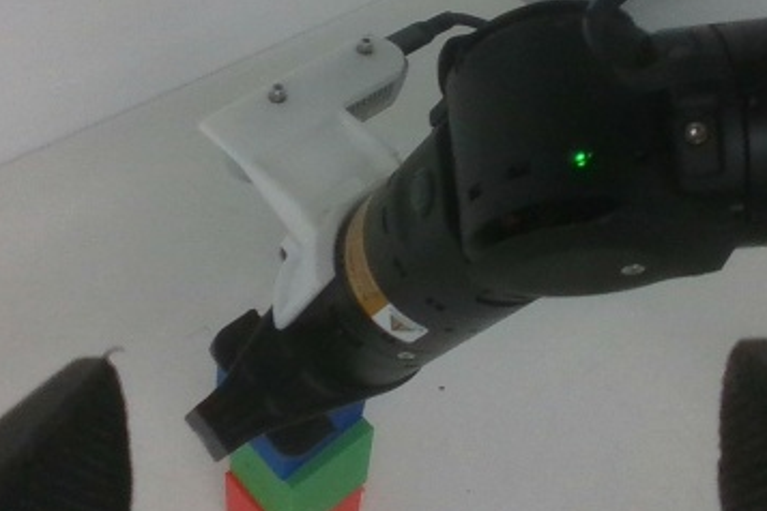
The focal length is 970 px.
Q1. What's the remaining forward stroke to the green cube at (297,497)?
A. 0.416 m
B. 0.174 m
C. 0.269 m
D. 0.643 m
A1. C. 0.269 m

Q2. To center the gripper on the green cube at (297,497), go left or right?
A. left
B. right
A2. A. left

